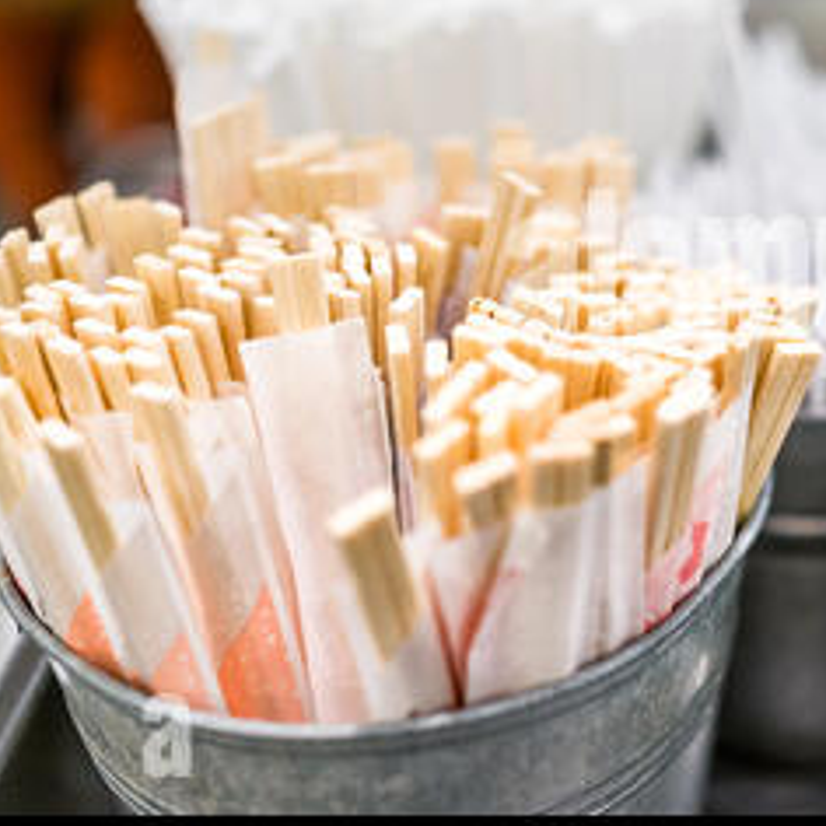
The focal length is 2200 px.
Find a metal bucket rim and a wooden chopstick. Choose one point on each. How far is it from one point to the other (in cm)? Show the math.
Metal bucket rim: pixel (400, 726), depth ≈ 46.8 cm
Wooden chopstick: pixel (379, 568), depth ≈ 45.7 cm
Offset in the image plane ≈ 3.5 cm
Depth offset = 46.8 − 45.7 = 1.1 cm
Distance = √(offset in the image plane² + depth offset²) = √(3.5² + 1.1²) = 3.7 cm
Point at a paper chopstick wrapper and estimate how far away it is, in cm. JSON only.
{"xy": [320, 477], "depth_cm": 50.4}
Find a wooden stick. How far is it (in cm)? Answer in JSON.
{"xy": [775, 411], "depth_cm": 52.4}
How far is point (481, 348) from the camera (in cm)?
50.3
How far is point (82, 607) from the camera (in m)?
0.495
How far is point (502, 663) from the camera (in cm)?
47.8
